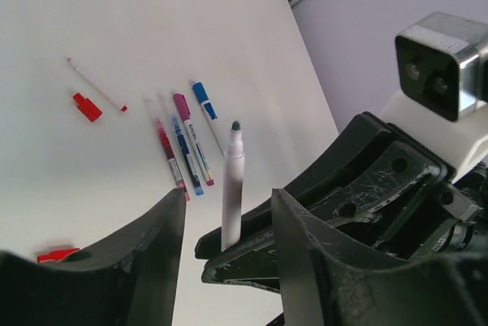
(1) Compared to the red cap @ (x=86, y=106), does the magenta-capped pen @ (x=180, y=101) lie to the left or the right in this wrist-camera image?
Solution: right
(2) For the blue pen @ (x=180, y=137) to end up at the red cap @ (x=86, y=106), does it shift right or left?
Solution: left
(3) Can you tell me if the blue-capped pen @ (x=220, y=135) is right or left of the red cap @ (x=86, y=106) in this shot?
Solution: right
